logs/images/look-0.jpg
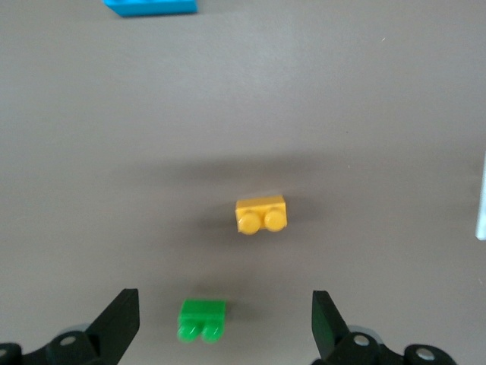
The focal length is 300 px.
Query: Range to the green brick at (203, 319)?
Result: 40.9 centimeters.
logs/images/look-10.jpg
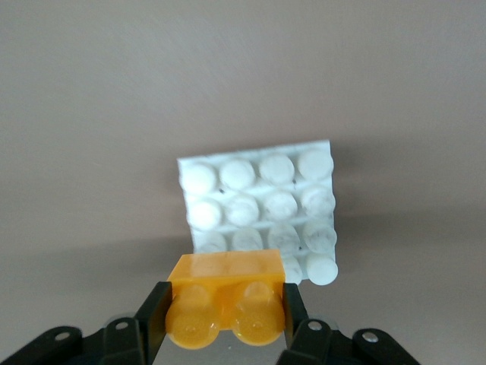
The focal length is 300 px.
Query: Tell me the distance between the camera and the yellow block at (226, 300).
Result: 15.4 centimeters.
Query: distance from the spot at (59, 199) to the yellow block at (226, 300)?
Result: 19.3 centimeters.
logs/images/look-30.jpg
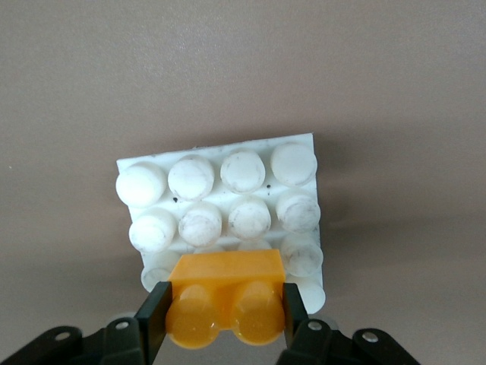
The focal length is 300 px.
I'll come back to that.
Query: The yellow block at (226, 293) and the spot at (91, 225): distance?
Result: 11.7 centimeters.
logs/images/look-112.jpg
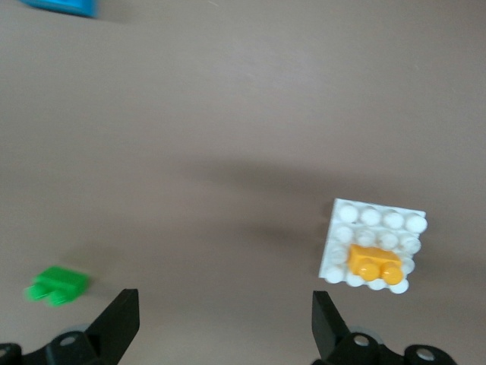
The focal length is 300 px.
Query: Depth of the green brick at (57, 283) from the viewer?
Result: 45.7 centimeters.
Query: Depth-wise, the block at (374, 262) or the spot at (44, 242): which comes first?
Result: The block at (374, 262).
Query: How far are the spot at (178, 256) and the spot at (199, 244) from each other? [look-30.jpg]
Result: 2.1 centimeters.
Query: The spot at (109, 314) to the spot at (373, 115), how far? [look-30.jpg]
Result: 24.4 centimeters.
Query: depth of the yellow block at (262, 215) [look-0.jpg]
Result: 37.0 centimeters.
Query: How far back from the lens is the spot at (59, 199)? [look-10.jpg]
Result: 25.9 centimeters.
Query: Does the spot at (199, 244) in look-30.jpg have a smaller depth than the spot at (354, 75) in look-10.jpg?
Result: Yes.
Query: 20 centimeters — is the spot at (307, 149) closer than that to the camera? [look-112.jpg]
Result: No.
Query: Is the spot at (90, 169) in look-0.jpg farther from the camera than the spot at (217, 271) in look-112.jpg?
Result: No.
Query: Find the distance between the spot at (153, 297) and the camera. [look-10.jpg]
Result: 13.8 centimeters.
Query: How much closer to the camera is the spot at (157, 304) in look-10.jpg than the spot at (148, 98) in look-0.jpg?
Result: 23.6 centimeters.
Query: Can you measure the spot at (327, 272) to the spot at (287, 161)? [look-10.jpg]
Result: 10.6 centimeters.
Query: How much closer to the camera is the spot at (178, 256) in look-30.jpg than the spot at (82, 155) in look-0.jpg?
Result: 18.6 centimeters.
